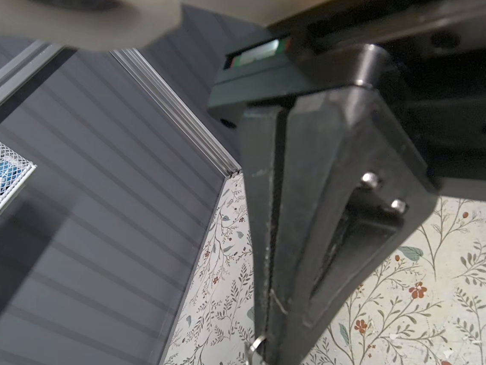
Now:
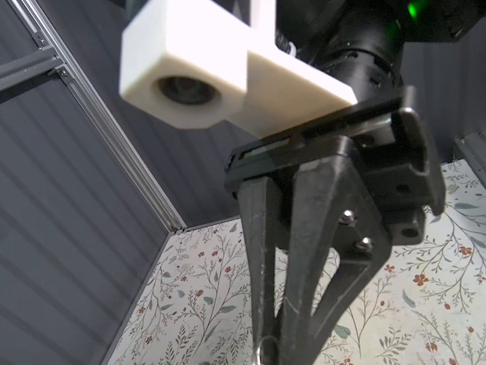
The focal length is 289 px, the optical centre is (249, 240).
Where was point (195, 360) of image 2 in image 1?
hidden
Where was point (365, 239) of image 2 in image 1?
moved
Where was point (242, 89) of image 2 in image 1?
moved
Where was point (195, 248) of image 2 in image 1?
hidden
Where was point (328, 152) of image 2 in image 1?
moved
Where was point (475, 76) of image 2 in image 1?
out of view
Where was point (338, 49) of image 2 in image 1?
moved
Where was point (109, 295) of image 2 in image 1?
[177, 243]
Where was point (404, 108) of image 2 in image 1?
moved
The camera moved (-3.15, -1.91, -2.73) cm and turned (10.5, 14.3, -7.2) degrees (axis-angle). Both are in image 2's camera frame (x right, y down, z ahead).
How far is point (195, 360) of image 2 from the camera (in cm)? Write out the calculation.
In image 1: hidden, so can't triangulate
Depth by eye ~ 48.5 cm
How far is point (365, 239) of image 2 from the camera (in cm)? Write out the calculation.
In image 1: it moved, so can't triangulate
Depth by eye ~ 13.6 cm
